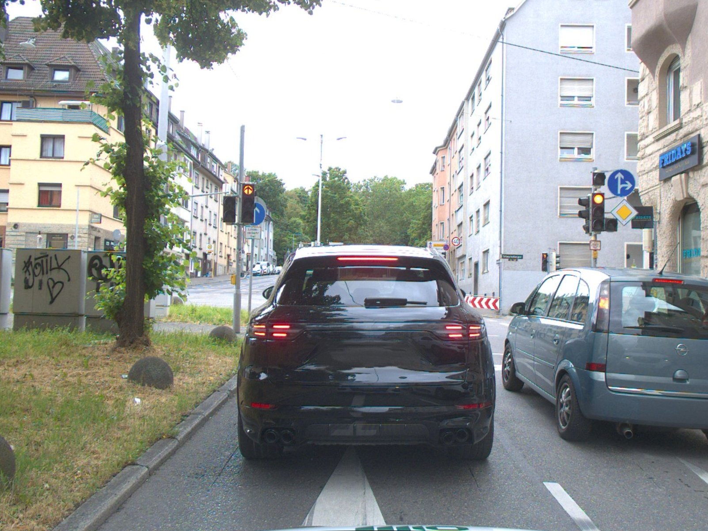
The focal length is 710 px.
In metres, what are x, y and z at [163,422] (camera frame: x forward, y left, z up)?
(6.16, 1.63, -1.28)

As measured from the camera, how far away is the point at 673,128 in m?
15.9

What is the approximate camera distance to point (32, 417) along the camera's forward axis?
610 centimetres

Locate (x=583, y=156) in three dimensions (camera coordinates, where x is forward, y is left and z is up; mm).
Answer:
(36192, -11765, 5323)

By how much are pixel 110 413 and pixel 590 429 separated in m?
4.28

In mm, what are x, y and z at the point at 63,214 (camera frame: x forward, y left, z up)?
(46680, 18731, 3133)

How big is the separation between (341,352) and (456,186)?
165 feet

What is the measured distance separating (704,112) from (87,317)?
12.6 meters

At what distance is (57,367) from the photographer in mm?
8474

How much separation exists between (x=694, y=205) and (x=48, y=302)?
13.5 metres

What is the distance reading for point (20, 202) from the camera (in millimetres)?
46817

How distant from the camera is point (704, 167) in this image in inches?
572

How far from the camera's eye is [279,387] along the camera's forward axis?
195 inches

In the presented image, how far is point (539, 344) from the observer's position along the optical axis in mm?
7693

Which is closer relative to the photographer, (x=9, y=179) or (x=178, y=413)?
(x=178, y=413)

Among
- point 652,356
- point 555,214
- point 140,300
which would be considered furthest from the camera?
point 555,214

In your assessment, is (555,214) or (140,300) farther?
(555,214)

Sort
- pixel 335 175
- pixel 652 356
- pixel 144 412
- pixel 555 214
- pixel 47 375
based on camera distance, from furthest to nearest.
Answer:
pixel 335 175 → pixel 555 214 → pixel 47 375 → pixel 144 412 → pixel 652 356

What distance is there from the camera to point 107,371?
837 centimetres

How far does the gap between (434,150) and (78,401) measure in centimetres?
6170

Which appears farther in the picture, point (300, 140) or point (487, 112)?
point (300, 140)

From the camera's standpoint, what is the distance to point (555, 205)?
36.0 meters

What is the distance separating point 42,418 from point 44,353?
3.60 m
